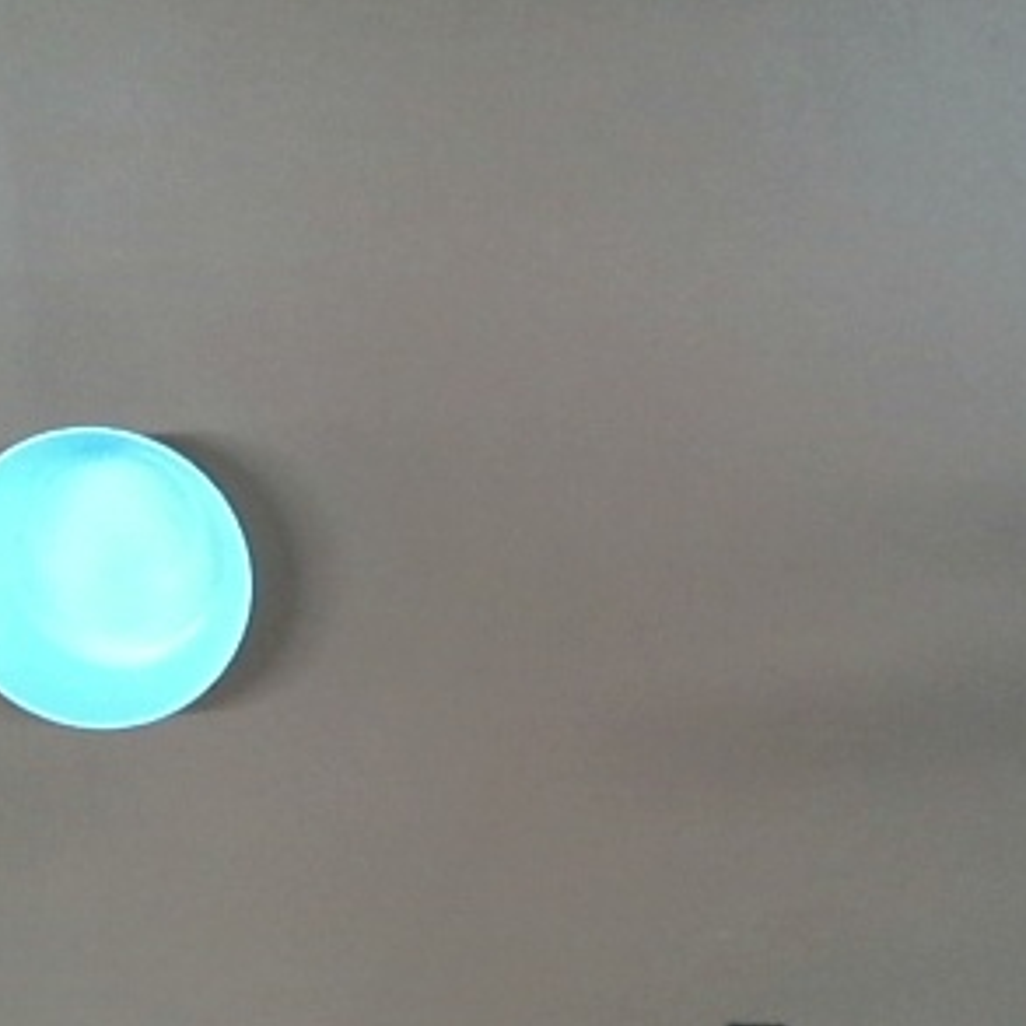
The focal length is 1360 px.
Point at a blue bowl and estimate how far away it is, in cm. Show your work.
Pixel: (96, 583)
Edges: (96, 428), (96, 726)
Size in the image = 726 − 428 = 298 px
Real size ≈ 12.0 cm
Depth = focal length × real size / size in the image = 1360 × 12.0 / 298 = 54.8 cm
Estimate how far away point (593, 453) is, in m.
0.551
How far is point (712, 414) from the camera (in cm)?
54.7
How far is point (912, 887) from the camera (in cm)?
57.9
